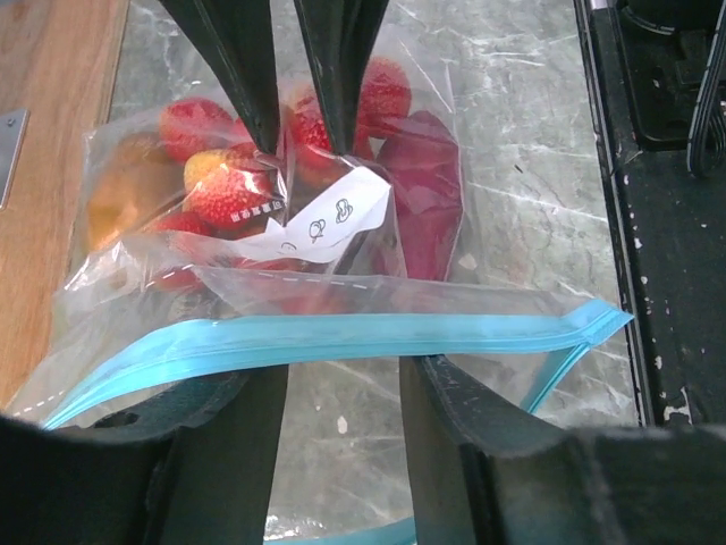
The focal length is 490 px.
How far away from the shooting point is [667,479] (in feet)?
0.104

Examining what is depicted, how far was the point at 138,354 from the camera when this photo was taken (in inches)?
4.35

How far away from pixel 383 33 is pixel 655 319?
26.2cm

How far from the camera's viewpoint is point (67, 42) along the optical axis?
16.86 inches

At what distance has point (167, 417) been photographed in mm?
76

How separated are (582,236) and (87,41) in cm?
43.0

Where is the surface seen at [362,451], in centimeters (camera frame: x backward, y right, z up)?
(-23.1, 0.0, -8.5)

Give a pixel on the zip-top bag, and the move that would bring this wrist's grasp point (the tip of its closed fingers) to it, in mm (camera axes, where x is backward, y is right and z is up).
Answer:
(339, 333), offset (38, 1, 5)

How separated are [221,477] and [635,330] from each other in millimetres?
211

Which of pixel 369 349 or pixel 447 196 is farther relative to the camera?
pixel 447 196

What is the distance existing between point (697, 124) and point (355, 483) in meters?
0.233

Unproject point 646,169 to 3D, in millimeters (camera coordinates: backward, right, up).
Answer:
(-260, 151, 55)

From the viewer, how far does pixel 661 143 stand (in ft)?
0.847

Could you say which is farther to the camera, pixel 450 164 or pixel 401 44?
pixel 401 44

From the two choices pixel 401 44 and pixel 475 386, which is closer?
pixel 475 386

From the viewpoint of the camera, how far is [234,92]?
16.4 centimetres

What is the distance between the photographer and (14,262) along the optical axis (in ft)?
1.058

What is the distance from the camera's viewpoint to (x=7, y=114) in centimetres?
39.5
